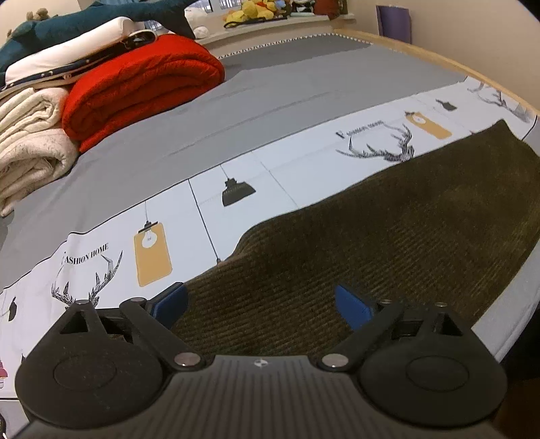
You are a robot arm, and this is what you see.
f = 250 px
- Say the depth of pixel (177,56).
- 24.3 inches
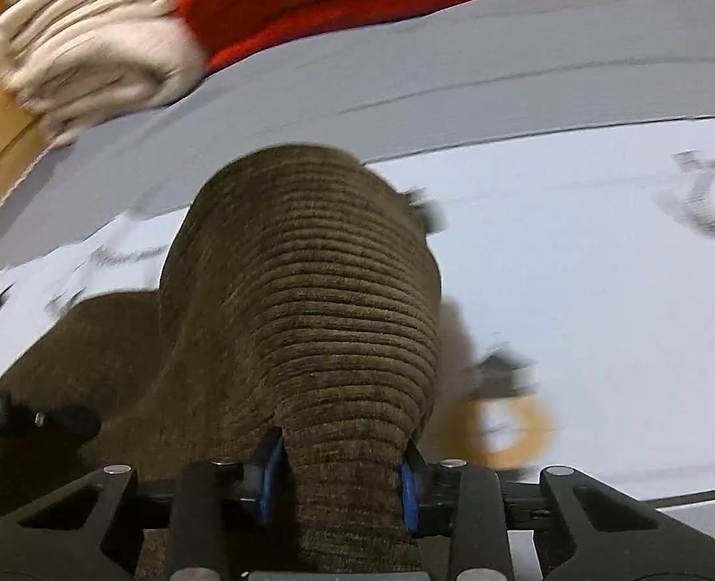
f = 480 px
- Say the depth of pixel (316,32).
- 30.8 inches
